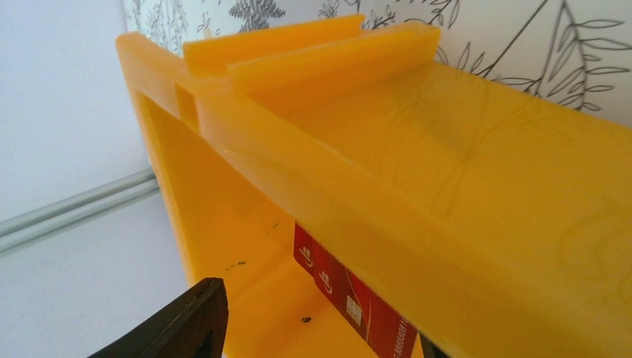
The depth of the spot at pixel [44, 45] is 28.1 cm.
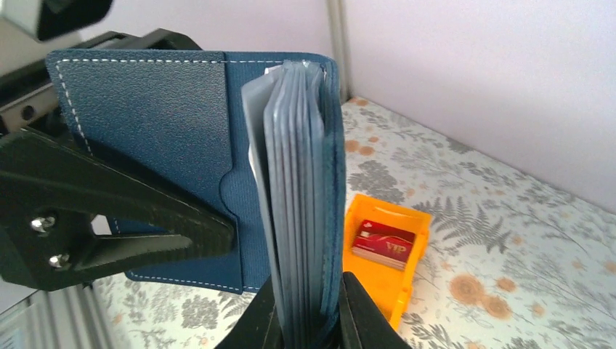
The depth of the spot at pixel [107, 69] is 10.0 cm.
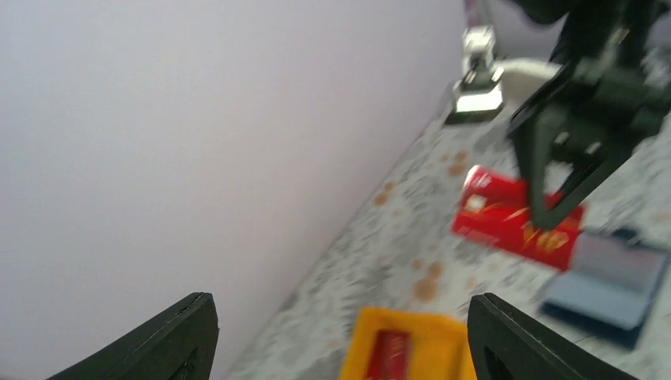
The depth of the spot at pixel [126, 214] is 53.2 cm.
